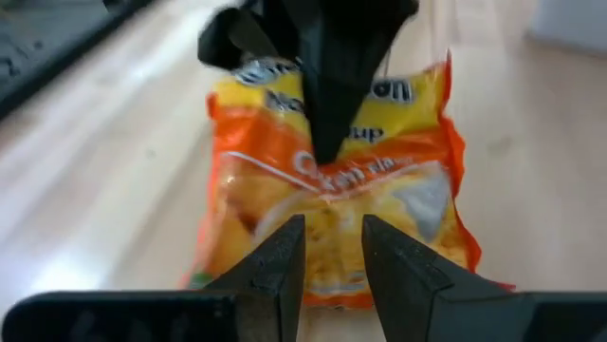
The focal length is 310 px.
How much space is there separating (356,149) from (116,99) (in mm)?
261

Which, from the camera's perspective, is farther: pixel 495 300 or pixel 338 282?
pixel 338 282

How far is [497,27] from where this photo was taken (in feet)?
0.857

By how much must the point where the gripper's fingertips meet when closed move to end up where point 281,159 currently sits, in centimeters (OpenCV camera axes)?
(-1.9, -2.5, 0.4)

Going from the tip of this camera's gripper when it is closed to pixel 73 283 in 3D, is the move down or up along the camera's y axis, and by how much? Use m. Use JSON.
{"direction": "down", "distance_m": 0.041}

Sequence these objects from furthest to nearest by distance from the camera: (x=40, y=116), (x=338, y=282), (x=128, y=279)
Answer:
1. (x=40, y=116)
2. (x=128, y=279)
3. (x=338, y=282)

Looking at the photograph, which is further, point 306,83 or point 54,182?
point 54,182

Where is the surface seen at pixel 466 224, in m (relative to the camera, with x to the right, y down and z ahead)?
(0.080, 0.025, 0.152)

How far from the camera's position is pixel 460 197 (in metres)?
0.162

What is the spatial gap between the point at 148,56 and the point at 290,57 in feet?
0.872

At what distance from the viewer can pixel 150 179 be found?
0.695 ft

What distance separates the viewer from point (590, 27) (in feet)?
0.679

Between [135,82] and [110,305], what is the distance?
1.073 ft

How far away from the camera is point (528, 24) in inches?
10.09

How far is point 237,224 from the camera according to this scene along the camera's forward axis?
10.8cm

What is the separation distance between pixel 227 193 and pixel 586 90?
23.5 cm

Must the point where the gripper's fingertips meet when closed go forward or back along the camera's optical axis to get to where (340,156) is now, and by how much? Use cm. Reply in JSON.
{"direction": "forward", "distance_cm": 2.7}

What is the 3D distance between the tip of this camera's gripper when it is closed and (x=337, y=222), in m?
0.011

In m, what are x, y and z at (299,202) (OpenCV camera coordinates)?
(-0.003, 0.011, 0.115)

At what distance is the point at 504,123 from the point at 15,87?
44.2cm

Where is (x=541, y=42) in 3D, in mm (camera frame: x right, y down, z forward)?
(183, -103, 237)

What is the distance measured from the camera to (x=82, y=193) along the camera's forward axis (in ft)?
0.702

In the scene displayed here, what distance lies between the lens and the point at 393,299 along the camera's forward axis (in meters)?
0.077

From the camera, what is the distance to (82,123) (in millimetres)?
272

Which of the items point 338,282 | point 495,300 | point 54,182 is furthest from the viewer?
point 54,182

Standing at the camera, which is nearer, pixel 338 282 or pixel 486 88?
pixel 338 282

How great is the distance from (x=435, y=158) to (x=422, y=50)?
159 millimetres
